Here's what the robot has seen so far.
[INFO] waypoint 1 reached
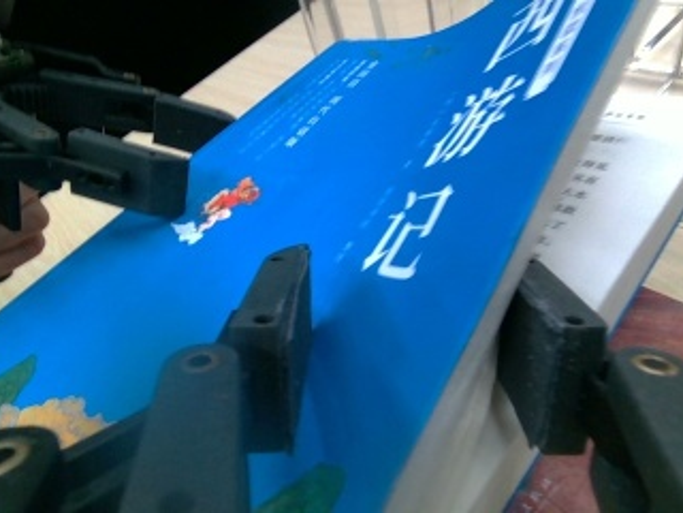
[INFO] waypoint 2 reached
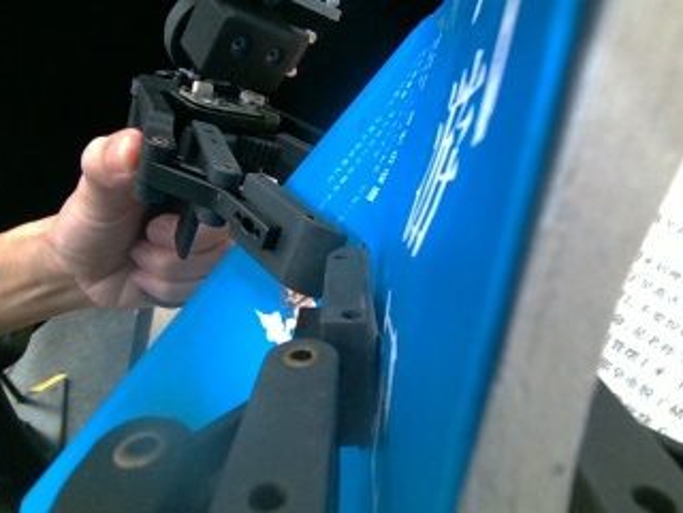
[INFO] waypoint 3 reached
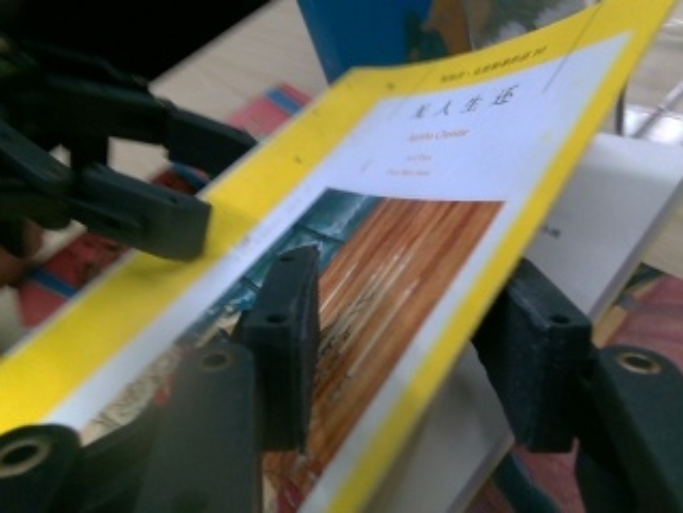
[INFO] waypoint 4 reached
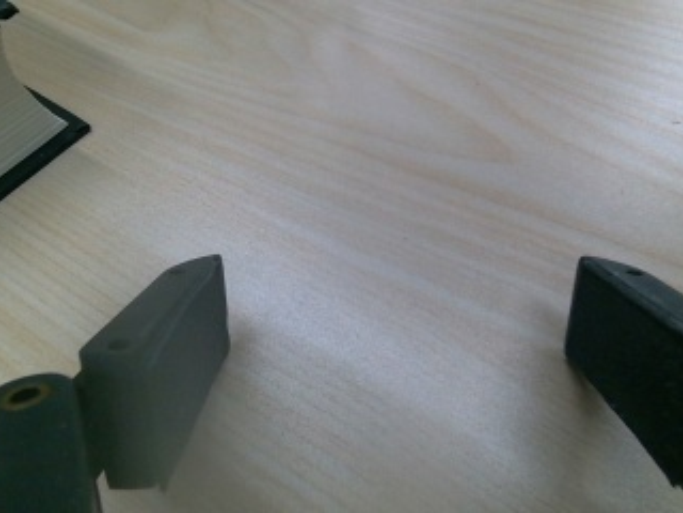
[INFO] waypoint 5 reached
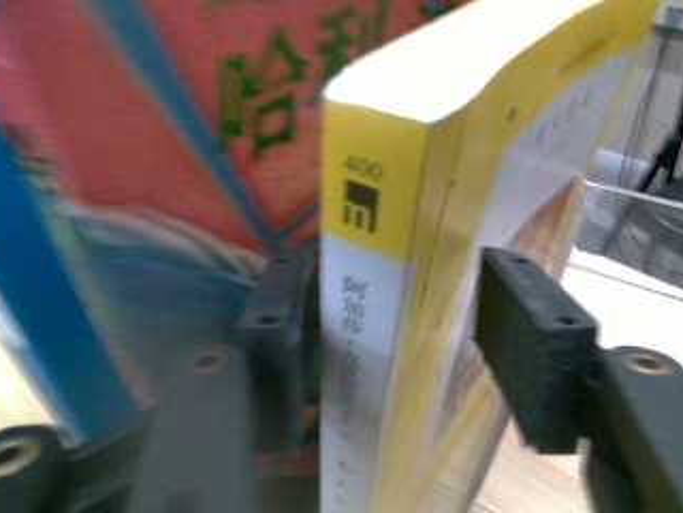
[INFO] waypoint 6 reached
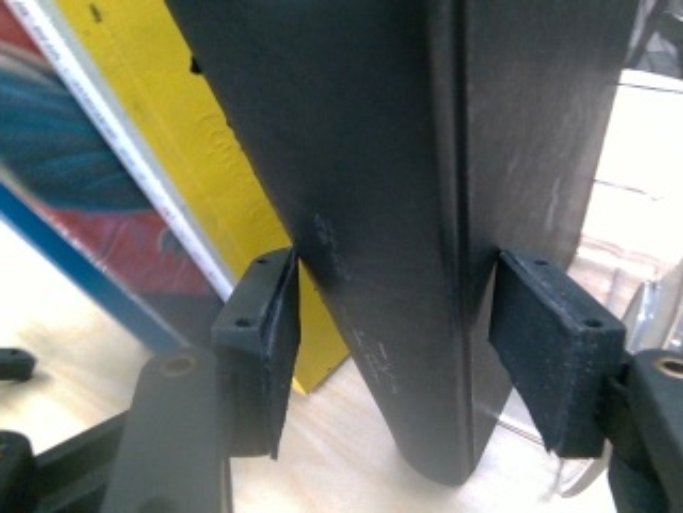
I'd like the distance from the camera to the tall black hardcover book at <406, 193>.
0.065 m
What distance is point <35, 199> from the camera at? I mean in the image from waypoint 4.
0.127 m
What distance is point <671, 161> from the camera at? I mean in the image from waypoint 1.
0.129 m
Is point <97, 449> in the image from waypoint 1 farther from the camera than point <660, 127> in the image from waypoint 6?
no
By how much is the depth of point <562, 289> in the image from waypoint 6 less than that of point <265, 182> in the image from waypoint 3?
0.104 m
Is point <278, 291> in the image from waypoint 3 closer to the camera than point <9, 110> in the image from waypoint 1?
yes
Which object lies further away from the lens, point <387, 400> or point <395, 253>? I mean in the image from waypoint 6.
point <387, 400>
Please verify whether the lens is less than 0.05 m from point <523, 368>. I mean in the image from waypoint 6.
no
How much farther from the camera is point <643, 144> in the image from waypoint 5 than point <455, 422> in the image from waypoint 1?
1.119 m
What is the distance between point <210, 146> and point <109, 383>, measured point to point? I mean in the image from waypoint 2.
1.468 m
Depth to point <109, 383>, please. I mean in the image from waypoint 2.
1.417 m
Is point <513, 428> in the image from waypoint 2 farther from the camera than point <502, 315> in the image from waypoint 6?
no
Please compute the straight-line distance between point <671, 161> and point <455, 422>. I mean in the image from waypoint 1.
0.105 m
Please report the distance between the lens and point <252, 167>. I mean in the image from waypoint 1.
0.181 m
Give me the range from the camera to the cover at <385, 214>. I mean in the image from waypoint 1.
0.128 m
